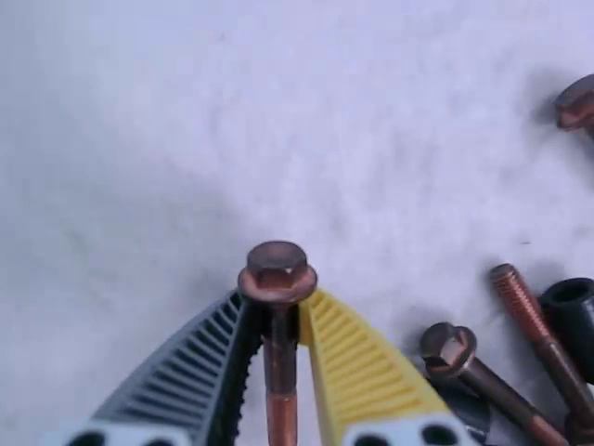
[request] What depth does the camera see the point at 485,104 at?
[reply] About 5.8 in
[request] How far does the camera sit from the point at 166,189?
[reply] About 5.7 in
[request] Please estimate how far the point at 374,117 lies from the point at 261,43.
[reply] About 1.8 in
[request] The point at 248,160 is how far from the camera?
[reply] About 5.8 in
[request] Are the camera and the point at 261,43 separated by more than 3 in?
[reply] Yes
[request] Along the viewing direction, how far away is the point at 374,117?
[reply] About 5.8 in
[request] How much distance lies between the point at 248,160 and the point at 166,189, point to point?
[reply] About 1.2 in
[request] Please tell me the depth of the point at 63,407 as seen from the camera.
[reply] About 5.8 in
